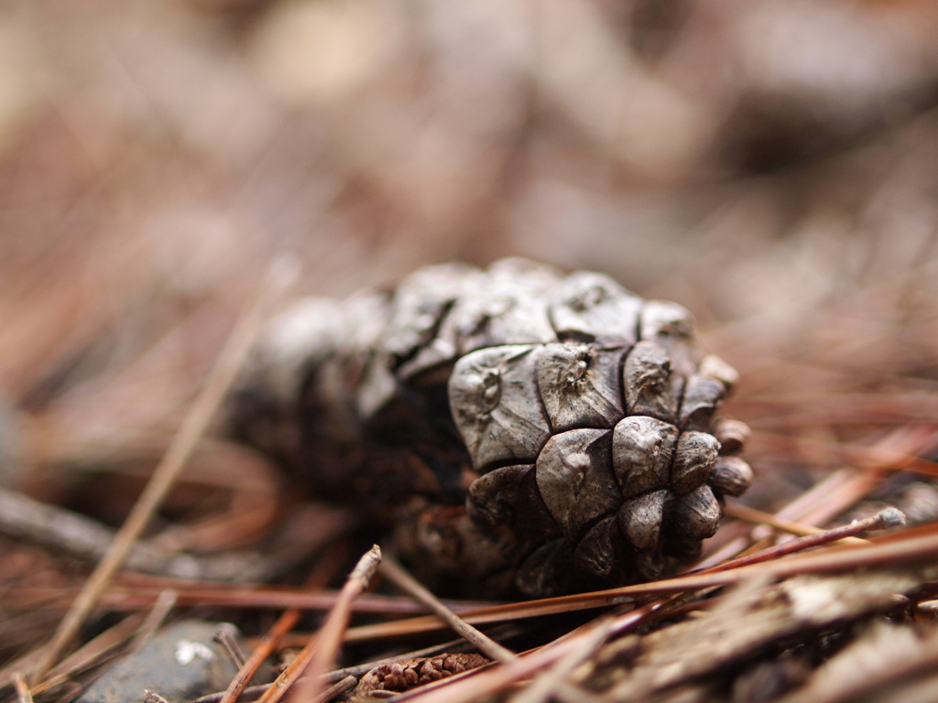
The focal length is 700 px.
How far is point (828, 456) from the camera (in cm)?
6.7
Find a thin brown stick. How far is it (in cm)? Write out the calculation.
Position in the image: (169, 460)
Edges: (38, 681), (282, 265)
Apparent size = √((282 − 38)² + (681 − 265)²) = 482 px
Real size ≈ 4.8 cm
Distance = focal length × real size ÷ apparent size = 700 × 4.8 ÷ 482 = 7.0 cm
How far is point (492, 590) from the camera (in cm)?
5.6
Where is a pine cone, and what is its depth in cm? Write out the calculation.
Position in the image: (507, 424)
Edges: (251, 372), (750, 472)
Apparent size = √((750 − 251)² + (472 − 372)²) = 509 px
Real size ≈ 3.9 cm
Distance = focal length × real size ÷ apparent size = 700 × 3.9 ÷ 509 = 5.4 cm
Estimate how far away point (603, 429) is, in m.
0.049
